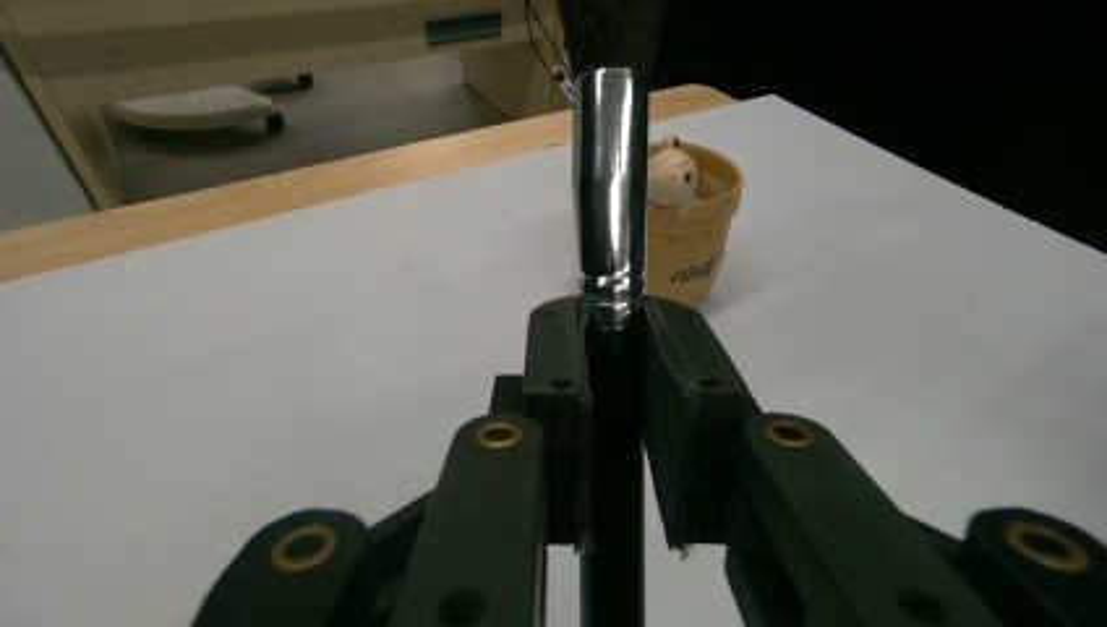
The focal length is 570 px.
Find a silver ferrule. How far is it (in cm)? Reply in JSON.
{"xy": [612, 90], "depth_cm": 8.7}
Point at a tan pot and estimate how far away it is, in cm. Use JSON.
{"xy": [690, 228], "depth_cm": 29.3}
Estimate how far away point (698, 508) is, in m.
0.075
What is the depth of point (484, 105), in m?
1.975
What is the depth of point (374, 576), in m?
0.060
